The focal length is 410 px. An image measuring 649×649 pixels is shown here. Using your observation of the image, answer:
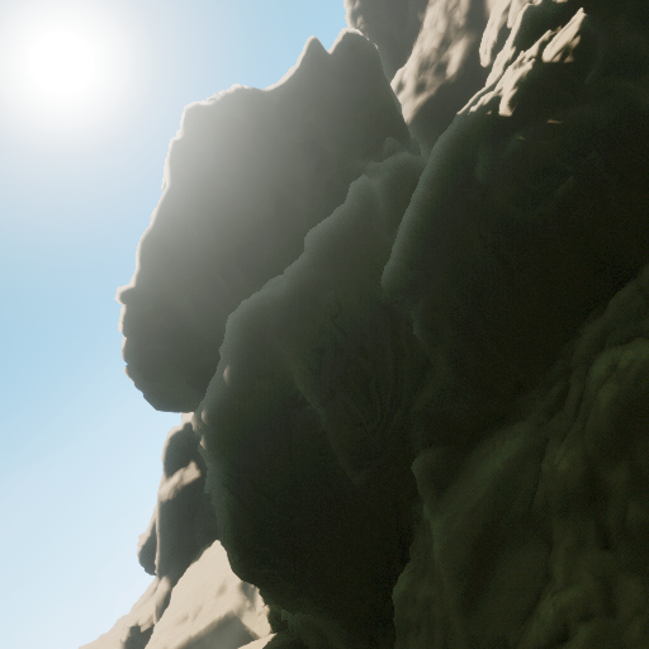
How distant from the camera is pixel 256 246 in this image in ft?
124

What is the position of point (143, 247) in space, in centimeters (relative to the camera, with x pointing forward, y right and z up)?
(4143, -1809, 789)

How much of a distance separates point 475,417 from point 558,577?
750 cm

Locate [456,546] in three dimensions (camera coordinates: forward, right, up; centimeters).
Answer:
(1454, 465, -770)

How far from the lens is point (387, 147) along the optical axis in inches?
1521

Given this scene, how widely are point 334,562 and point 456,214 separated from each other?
61.5 ft

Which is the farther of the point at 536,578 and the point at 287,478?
the point at 287,478

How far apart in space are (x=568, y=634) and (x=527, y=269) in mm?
12155

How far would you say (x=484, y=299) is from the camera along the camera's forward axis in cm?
1758

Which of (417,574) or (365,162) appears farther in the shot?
(365,162)

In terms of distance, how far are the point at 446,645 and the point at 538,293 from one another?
12.8 metres

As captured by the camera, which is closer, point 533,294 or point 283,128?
point 533,294

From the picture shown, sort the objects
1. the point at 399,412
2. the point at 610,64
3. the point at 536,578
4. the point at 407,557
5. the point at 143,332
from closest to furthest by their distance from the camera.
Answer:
1. the point at 536,578
2. the point at 610,64
3. the point at 399,412
4. the point at 407,557
5. the point at 143,332

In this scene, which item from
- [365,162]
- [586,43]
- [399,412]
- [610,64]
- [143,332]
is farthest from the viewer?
[143,332]

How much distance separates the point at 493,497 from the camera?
1483 centimetres

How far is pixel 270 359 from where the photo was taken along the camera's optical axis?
22446 millimetres

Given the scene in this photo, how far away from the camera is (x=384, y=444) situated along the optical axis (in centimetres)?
2123

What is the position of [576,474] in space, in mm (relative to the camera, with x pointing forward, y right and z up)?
(12050, 7520, -4439)

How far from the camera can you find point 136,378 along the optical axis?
164ft

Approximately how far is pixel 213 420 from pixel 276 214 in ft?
74.5

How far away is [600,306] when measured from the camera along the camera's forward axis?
49.9ft

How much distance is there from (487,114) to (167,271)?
34.1 m

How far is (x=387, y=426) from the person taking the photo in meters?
21.2
